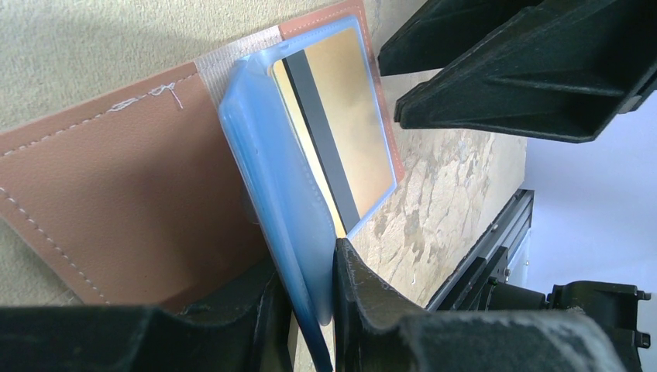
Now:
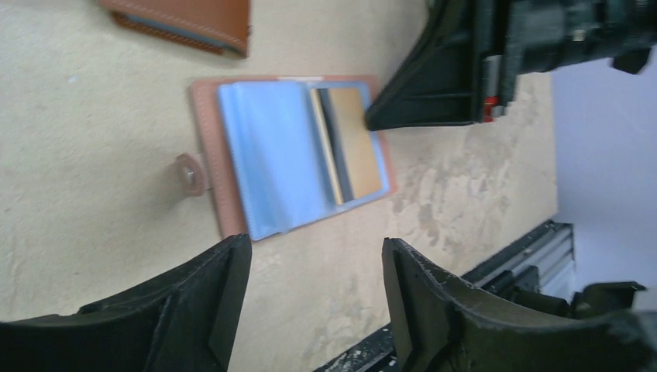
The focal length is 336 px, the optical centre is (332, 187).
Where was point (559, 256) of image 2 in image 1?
[520, 226]
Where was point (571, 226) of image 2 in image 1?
[532, 193]
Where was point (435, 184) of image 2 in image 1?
[424, 181]
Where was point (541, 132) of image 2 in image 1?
hidden
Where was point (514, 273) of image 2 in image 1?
[487, 260]
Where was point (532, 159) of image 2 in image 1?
hidden
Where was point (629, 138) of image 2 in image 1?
hidden
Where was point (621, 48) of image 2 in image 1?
moved
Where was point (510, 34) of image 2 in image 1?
moved
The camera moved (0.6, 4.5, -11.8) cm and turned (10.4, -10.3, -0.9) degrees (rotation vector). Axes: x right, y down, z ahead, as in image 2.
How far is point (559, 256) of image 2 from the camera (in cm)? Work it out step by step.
Same point in image 1: (520, 226)
Lens distortion: small
Corrected for the turn = (520, 226) rotated by (-10.4, 10.3, 0.9) degrees = (619, 304)
Parallax in x = 619 - 559 = 60 px
Pixels from centre = 619 - 332 = 287 px
Depth = (focal length × move right - pixels from centre × move ahead) / parallax = (336 × 0.6 - 287 × (-11.8)) / 60 = (201.6 - (-3386.6)) / 60 = 3588.2 / 60 = 59.8 cm
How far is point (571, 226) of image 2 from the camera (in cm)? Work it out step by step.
Same point in image 1: (532, 193)
Lens distortion: small
Corrected for the turn = (532, 193) rotated by (-10.4, 10.3, 0.9) degrees = (630, 265)
Parallax in x = 630 - 571 = 59 px
Pixels from centre = 630 - 332 = 298 px
Depth = (focal length × move right - pixels from centre × move ahead) / parallax = (336 × 0.6 - 298 × (-11.8)) / 59 = (201.6 - (-3516.4)) / 59 = 3718 / 59 = 63.0 cm
